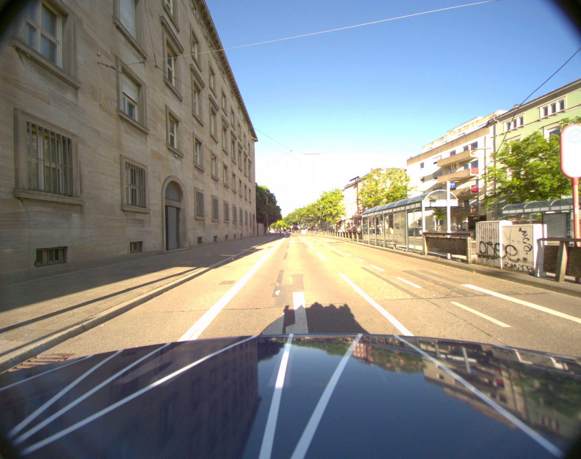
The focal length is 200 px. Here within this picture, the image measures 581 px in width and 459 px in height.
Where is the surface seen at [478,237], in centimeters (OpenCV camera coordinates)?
(613, 18, 671)

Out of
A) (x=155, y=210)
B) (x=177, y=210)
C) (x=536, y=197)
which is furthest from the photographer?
(x=536, y=197)

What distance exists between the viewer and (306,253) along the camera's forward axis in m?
13.8

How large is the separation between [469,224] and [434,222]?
15.9ft

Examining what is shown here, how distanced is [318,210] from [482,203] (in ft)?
149

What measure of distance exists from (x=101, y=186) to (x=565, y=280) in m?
14.4

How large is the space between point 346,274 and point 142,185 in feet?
34.6

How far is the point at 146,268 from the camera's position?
844 centimetres

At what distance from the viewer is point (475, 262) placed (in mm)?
6882

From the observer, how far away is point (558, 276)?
4.72 m

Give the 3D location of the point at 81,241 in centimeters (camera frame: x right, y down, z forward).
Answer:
(-742, 34, 719)

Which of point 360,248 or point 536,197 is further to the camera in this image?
point 536,197

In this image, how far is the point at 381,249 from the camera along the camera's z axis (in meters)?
13.6

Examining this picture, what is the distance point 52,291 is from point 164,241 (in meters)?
6.65

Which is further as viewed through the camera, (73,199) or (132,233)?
(132,233)

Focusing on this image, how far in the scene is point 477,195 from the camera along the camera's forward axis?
30356mm

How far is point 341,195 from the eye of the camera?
224 feet

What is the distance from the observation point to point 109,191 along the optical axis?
329 inches

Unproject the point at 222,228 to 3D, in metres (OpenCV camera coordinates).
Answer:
(-7.31, -0.39, 21.64)

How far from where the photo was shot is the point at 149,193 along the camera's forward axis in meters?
10.7

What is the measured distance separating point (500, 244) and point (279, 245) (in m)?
16.3

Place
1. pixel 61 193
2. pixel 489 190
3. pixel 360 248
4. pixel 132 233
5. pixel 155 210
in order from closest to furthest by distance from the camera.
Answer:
1. pixel 61 193
2. pixel 132 233
3. pixel 155 210
4. pixel 360 248
5. pixel 489 190
